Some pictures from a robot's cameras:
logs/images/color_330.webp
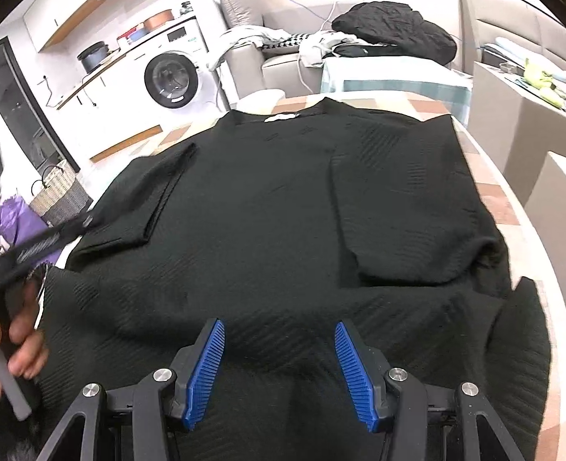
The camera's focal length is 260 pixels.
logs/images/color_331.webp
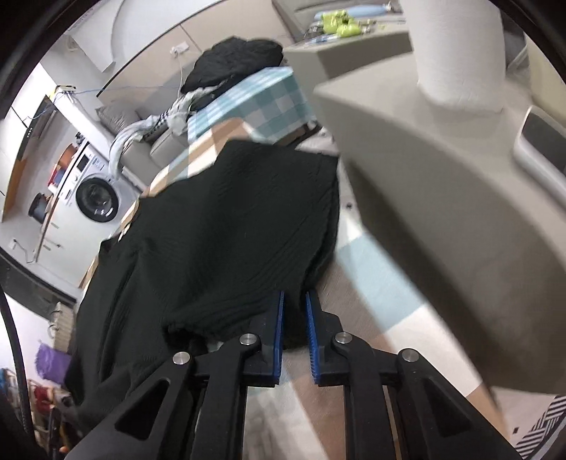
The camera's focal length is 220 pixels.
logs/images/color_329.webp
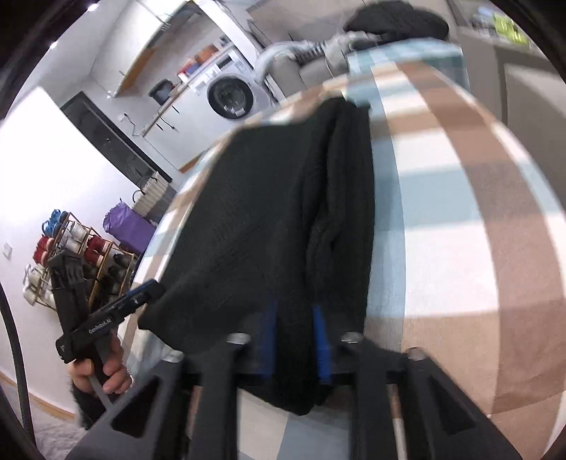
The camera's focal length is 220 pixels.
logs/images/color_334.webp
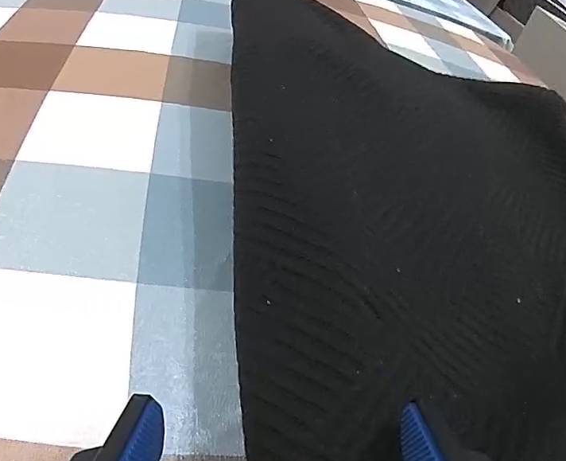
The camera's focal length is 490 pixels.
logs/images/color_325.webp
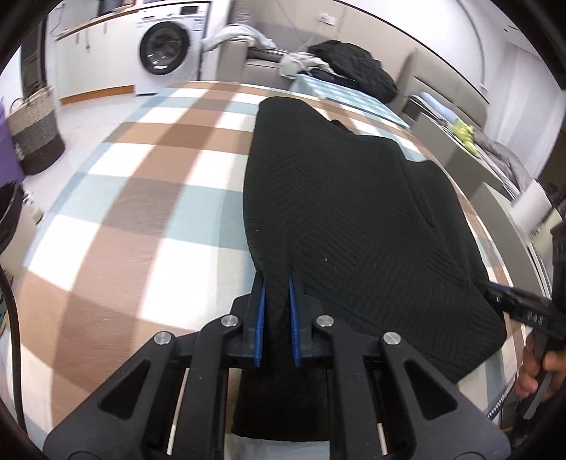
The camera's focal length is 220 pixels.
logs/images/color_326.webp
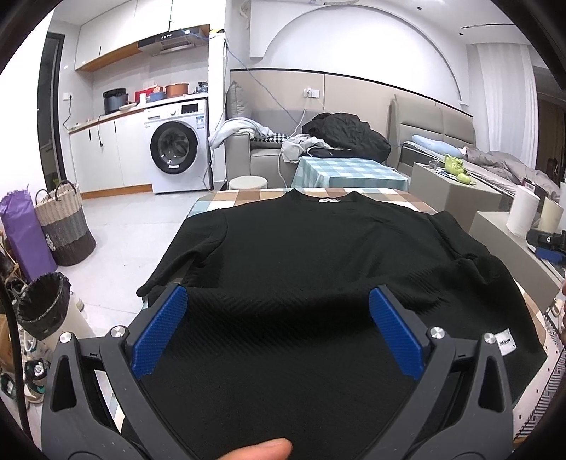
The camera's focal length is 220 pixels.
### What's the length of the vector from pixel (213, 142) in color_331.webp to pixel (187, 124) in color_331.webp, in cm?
approximately 125.4 cm

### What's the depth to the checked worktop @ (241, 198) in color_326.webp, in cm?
approximately 71.5 cm

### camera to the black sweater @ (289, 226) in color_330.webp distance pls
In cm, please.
approximately 24.7 cm

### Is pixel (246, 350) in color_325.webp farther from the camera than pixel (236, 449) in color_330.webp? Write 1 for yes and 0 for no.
0

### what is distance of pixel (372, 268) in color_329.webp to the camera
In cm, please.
approximately 15.0 cm

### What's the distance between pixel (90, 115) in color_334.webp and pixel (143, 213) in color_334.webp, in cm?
approximately 8.5 cm

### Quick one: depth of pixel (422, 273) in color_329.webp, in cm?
approximately 12.7 cm

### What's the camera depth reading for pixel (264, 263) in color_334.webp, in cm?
approximately 18.5 cm

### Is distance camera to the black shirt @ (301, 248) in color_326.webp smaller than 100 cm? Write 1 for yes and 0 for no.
1

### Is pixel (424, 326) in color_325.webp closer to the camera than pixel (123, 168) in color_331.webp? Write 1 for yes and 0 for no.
1

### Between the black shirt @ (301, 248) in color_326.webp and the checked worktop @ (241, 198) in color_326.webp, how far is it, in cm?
approximately 32.9 cm

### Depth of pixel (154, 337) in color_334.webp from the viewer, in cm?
approximately 17.6 cm

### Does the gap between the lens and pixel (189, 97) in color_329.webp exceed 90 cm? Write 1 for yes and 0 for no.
1

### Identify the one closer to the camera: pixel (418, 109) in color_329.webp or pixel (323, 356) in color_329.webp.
pixel (323, 356) in color_329.webp

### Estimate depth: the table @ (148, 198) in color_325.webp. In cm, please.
approximately 18.7 cm

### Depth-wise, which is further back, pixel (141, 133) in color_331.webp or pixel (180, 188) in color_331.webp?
pixel (141, 133) in color_331.webp

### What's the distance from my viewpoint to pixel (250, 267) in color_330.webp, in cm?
approximately 22.4 cm

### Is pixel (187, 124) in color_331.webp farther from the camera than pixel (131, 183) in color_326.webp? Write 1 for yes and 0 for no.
0

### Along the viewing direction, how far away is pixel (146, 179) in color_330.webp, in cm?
approximately 36.4 cm

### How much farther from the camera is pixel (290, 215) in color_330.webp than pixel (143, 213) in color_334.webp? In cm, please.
3.8 cm

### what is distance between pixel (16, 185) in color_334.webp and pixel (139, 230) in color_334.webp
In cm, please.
approximately 6.6 cm

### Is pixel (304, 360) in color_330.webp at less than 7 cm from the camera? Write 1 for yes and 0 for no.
0

